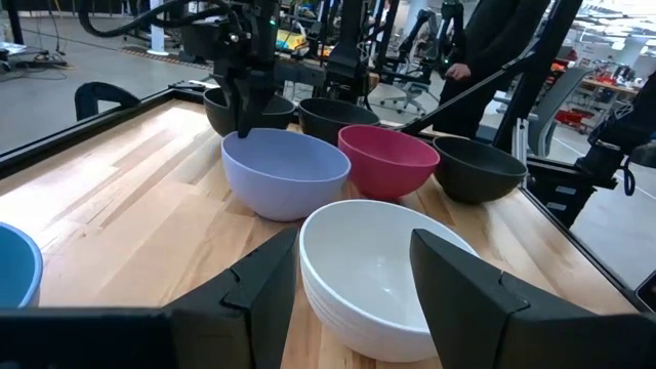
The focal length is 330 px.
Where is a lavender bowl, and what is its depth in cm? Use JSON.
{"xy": [288, 169], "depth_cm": 45.3}
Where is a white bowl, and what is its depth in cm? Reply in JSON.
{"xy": [356, 271], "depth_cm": 31.9}
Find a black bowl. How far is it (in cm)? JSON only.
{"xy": [479, 173], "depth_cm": 47.5}
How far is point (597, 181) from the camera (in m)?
0.76
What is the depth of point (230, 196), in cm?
42.0
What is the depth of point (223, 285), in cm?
6.8
